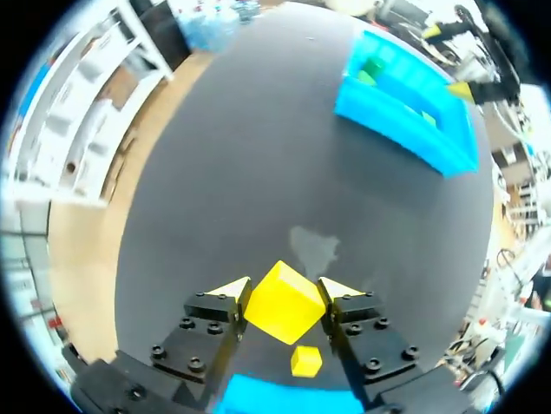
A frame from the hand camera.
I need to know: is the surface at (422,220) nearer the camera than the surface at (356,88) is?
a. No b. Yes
a
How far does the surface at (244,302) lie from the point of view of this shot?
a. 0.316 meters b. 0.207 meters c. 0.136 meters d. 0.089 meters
d
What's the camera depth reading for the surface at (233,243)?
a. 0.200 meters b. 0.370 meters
a
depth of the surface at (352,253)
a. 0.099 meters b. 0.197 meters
b
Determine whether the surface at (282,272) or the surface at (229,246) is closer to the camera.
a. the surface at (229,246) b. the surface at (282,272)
b
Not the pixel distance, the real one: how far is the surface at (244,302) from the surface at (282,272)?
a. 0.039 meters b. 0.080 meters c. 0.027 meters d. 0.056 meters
c
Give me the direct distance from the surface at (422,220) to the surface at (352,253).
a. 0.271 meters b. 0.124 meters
b
